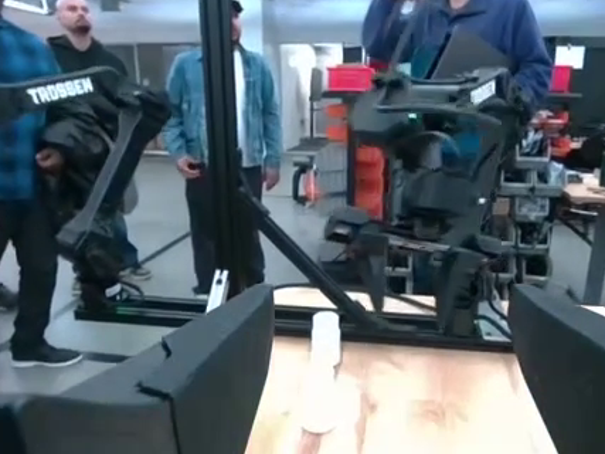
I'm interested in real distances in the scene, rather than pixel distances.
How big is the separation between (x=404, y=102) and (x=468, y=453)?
1.233ft

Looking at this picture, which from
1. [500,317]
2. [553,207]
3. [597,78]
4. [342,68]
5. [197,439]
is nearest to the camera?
[197,439]

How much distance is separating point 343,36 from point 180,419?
5027 mm

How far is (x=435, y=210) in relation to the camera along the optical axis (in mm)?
440

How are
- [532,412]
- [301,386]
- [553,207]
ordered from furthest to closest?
[553,207] → [301,386] → [532,412]

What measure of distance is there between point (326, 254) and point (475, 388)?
232.8 centimetres

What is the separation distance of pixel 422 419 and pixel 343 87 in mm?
2394

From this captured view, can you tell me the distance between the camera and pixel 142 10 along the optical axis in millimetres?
4863

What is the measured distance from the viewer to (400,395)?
57.7 centimetres

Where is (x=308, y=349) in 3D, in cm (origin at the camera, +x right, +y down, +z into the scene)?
(1.0, 18.6, 69.6)

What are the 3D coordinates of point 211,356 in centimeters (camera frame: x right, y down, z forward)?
(-1.4, 2.0, 7.1)

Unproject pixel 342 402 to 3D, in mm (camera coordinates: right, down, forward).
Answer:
(51, 220, 571)

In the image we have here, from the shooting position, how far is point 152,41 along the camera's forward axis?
492.6 centimetres

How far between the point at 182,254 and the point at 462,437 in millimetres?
3145

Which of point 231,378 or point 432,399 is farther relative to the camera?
point 432,399

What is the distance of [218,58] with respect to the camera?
635mm

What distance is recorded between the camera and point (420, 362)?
648 mm

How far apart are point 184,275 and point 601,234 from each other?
2532 millimetres

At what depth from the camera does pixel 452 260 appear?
1.475 ft

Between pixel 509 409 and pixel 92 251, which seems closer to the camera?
pixel 509 409

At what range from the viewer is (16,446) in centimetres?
3.7

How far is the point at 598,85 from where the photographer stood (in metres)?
4.06

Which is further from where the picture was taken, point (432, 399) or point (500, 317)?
point (500, 317)
